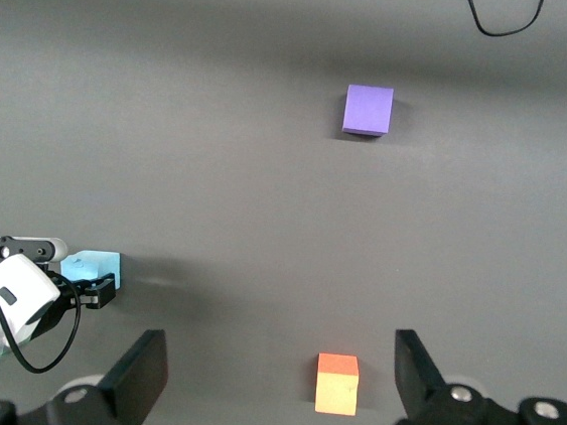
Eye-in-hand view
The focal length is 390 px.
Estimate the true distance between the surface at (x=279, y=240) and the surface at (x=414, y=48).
35.3cm.
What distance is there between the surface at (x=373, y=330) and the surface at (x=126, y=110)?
52.7cm.
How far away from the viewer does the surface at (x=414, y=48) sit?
56.2cm.
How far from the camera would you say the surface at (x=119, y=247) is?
65.3cm.
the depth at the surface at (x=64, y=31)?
62.6cm.
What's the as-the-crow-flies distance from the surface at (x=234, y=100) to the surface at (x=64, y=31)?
29.7cm.
